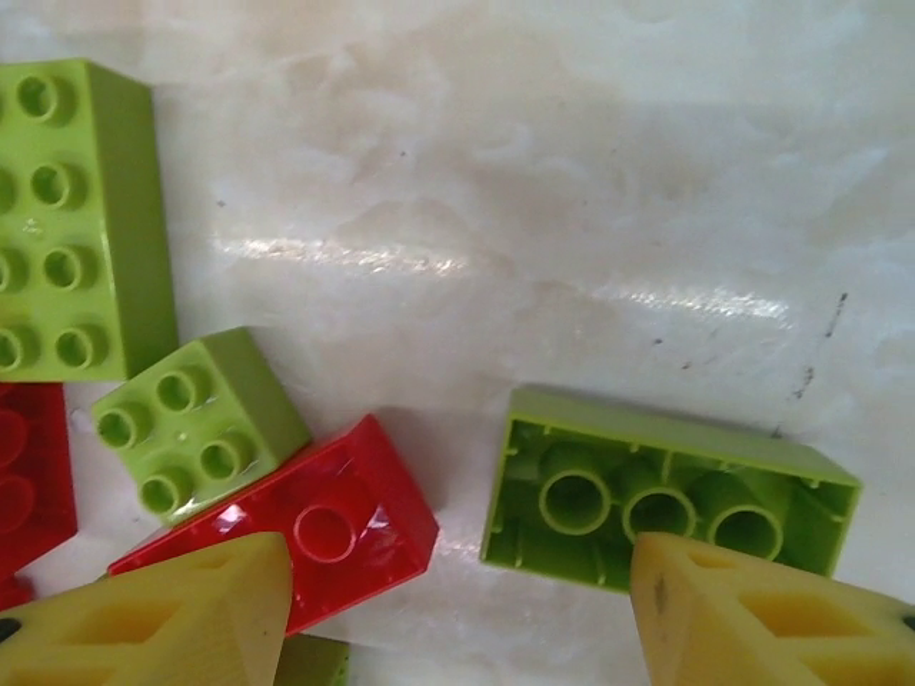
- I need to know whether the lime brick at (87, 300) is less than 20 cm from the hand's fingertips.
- Yes.
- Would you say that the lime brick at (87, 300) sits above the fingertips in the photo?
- Yes.
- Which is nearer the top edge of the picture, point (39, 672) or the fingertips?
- The fingertips.
